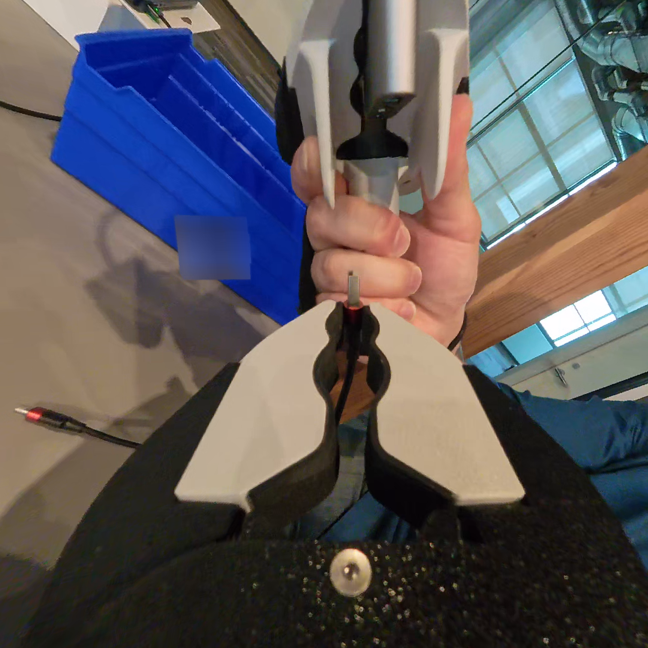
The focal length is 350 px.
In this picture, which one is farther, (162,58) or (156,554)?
(162,58)

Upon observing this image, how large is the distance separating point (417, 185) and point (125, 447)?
0.239 m

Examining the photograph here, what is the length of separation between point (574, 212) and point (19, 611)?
3.263 feet

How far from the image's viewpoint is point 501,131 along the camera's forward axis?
4483mm

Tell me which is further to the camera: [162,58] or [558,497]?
[162,58]

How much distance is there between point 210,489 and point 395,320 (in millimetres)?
71

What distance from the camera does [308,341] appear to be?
104 mm

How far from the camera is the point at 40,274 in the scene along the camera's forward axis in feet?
0.833

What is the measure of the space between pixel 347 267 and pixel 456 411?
0.098 metres

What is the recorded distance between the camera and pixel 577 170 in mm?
4581

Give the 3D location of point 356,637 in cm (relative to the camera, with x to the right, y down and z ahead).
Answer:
(0.4, 3.9, 4.2)

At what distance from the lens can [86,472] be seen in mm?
210

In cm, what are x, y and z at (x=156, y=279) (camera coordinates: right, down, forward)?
(-14.4, -3.9, 32.1)

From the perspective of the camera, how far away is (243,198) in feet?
0.992

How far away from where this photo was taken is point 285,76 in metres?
0.137

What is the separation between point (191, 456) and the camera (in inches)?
2.82

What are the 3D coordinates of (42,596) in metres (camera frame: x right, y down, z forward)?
(-0.129, 0.127, 0.172)

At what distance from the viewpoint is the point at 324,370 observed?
0.317 ft

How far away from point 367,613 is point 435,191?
126mm

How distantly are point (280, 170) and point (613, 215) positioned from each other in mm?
678
